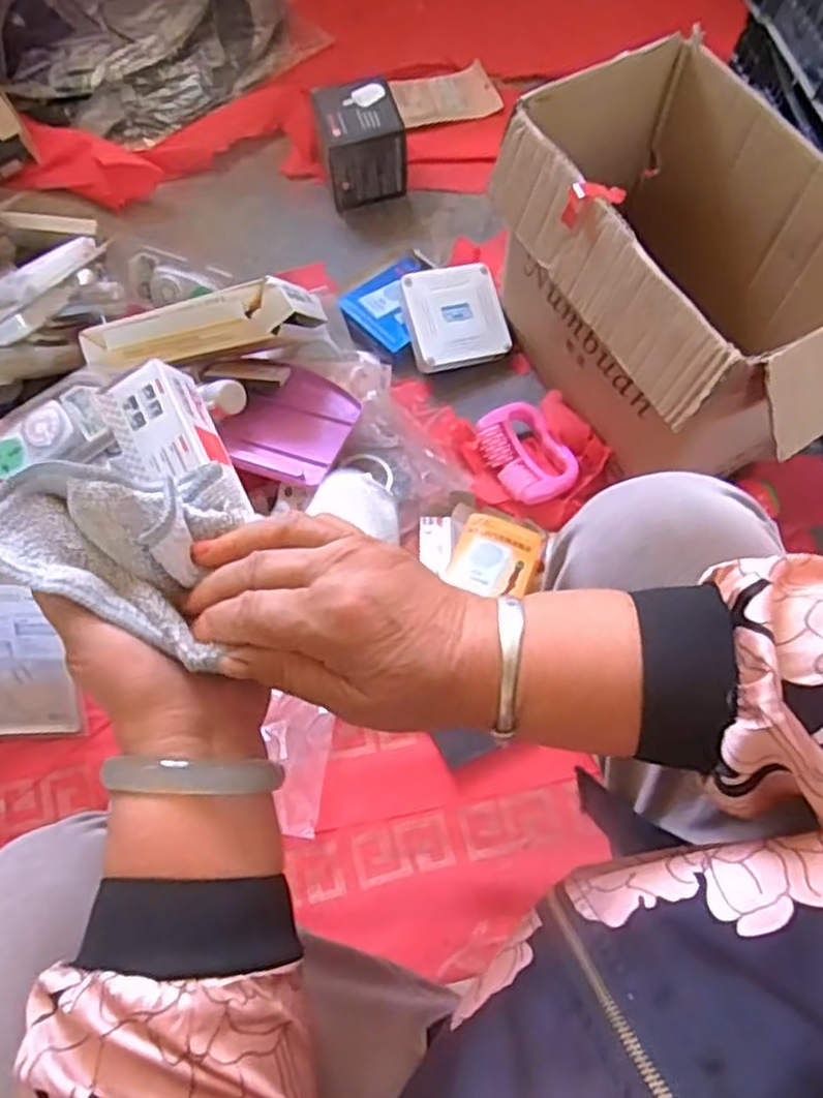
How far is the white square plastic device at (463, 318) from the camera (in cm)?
98.1
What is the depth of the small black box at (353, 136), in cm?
108.5
